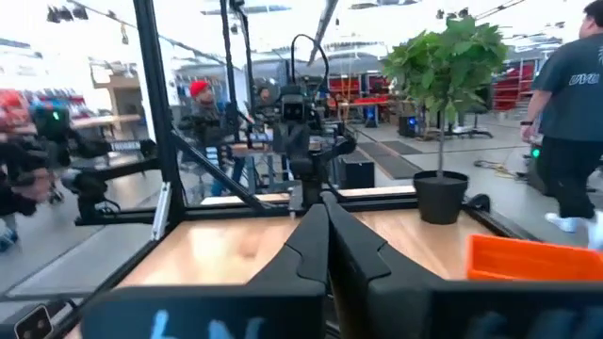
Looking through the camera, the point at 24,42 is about 3.54 m away.
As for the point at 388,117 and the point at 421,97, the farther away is the point at 388,117.
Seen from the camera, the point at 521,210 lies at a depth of 2.78 m.
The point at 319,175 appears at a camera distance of 0.78 m.
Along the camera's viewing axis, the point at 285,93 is 0.66 m out.
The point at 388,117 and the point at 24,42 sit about 5.23 m from each other.
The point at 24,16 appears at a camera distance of 3.54 m.
